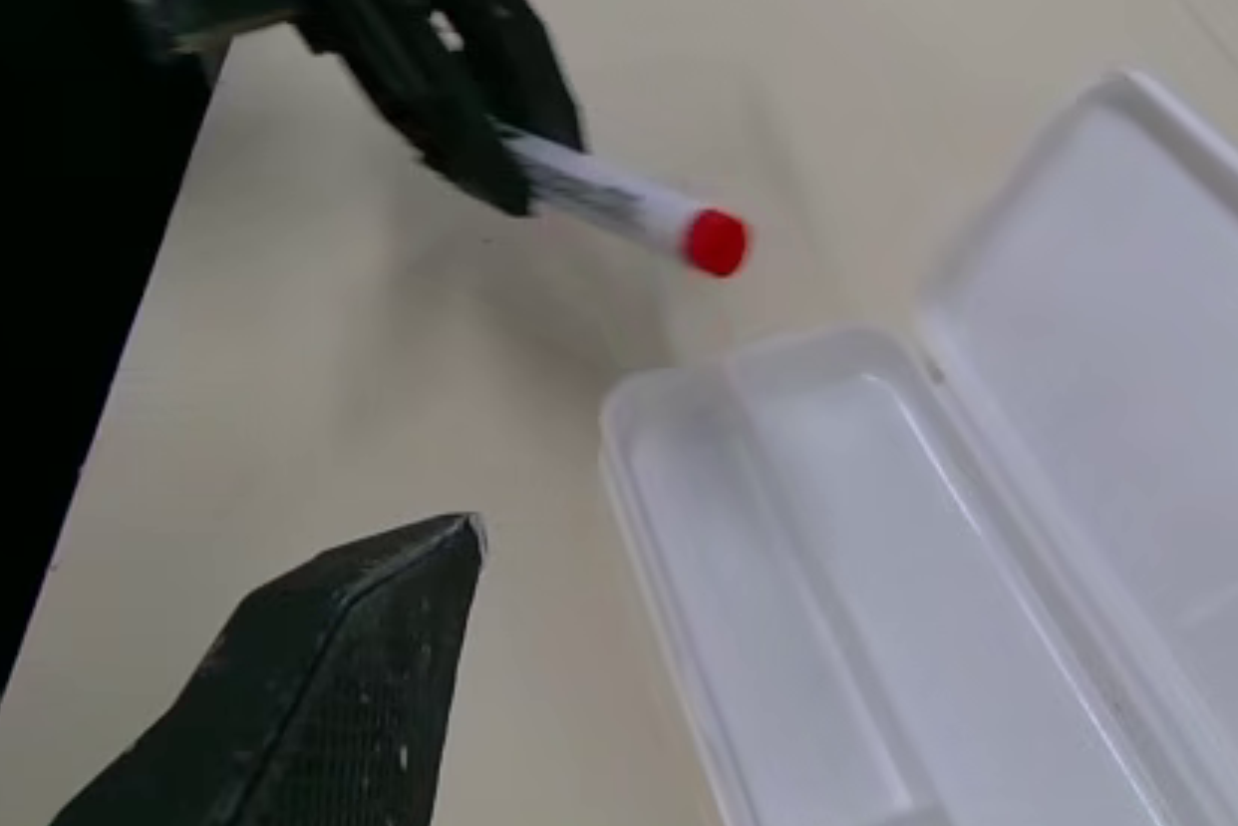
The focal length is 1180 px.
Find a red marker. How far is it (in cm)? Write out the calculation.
Pixel: (587, 190)
Edge pixels: (519, 159), (743, 253)
Apparent span = sqrt((743 - 519)**2 + (253 - 159)**2) = 243 px
Actual span ~ 6.3 cm
Depth = focal length * actual span / apparent span = 1180 * 6.3 / 243 = 30.6 cm
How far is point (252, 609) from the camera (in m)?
0.076
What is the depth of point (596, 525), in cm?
29.8
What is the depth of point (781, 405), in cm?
32.2
